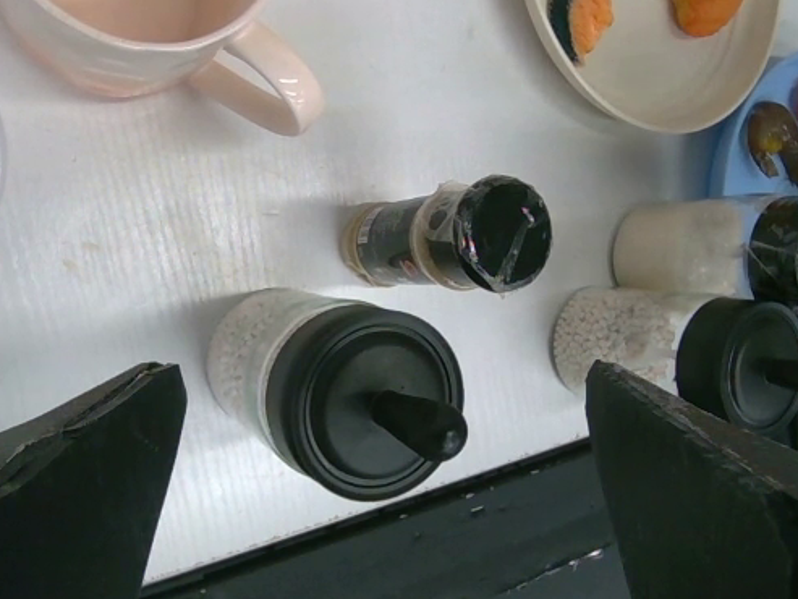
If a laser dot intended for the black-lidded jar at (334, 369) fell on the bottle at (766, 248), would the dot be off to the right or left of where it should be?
right
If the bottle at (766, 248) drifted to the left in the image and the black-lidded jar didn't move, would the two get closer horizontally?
yes
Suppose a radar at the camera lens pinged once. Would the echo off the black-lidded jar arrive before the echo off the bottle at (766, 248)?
yes
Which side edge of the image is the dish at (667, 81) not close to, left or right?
left
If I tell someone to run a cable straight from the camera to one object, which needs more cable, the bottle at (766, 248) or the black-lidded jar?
the bottle
